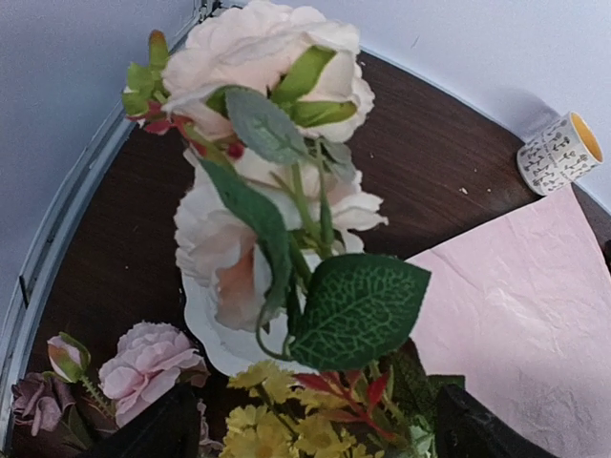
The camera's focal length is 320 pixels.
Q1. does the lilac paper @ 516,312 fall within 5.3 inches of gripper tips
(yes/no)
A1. no

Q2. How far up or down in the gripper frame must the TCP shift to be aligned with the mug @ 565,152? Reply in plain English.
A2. In the tool frame, the vertical correction needed to align with the mug @ 565,152 is 2.3 inches up.

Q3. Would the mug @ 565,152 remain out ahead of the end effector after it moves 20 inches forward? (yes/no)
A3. no

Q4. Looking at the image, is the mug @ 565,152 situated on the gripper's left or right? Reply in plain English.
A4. Horizontally, the mug @ 565,152 is offset from the gripper to the right.

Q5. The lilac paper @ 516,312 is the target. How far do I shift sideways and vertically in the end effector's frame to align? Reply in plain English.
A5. To line the gripper up with the lilac paper @ 516,312 in its own frame, it should move 9.2 inches right and 4.8 inches down.

